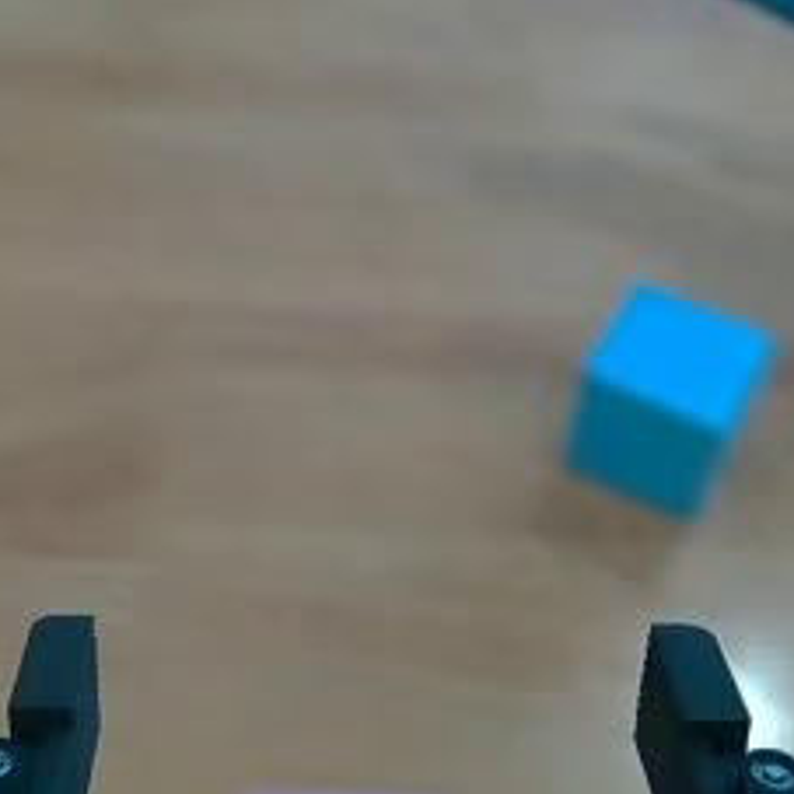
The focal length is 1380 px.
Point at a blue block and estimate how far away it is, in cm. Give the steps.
Position in the image: (669, 379)
Opposite edges: (618, 492), (704, 308)
Size in the image = sqrt((704 - 618)**2 + (492 - 308)**2) = 203 px
Real size ~ 4.2 cm
Distance = focal length * real size / size in the image = 1380 * 4.2 / 203 = 28.6 cm
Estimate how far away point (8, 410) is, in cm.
30.4
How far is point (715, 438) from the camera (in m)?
0.26
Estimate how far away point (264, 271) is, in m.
0.34
